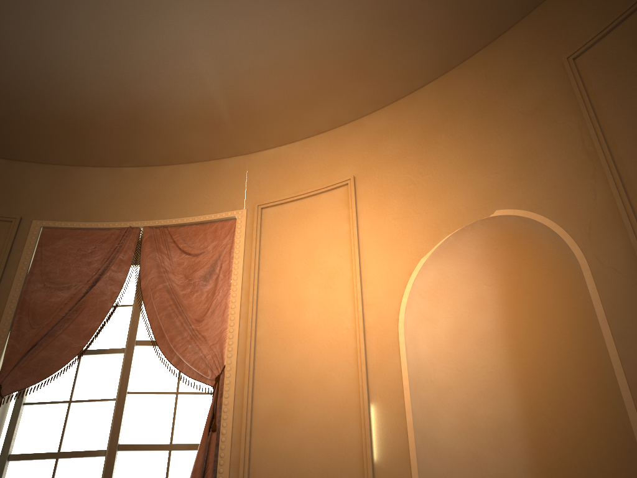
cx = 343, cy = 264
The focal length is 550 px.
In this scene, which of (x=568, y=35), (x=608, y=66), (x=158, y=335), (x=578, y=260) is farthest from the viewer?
(x=158, y=335)

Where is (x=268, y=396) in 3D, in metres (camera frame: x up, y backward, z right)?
(-0.70, -2.93, -0.40)

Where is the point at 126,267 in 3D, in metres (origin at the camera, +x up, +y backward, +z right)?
(-0.02, -3.55, -1.40)

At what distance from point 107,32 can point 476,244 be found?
2.34 meters

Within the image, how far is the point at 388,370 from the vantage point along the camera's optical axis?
272 centimetres

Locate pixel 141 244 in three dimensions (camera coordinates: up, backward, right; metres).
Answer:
(0.13, -3.65, -1.34)

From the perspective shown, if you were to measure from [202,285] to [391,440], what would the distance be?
1536 millimetres

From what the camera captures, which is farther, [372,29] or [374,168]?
[374,168]

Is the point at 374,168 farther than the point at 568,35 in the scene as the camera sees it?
Yes

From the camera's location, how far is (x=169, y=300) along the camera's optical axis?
338cm

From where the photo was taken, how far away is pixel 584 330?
2564mm

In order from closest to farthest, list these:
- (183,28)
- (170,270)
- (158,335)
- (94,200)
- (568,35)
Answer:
(568,35)
(183,28)
(158,335)
(170,270)
(94,200)

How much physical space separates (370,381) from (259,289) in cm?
95

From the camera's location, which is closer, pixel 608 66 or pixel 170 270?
pixel 608 66

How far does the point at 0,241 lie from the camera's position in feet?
11.6

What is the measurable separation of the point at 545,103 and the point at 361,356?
1.58m

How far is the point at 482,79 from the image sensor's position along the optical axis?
3.15 metres

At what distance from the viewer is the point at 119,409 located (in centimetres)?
312

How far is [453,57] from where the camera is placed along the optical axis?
10.8 feet

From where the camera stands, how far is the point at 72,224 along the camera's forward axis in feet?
12.1

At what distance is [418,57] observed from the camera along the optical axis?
328 centimetres

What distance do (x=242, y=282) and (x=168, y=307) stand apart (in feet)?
1.56

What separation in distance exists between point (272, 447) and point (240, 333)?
698 millimetres
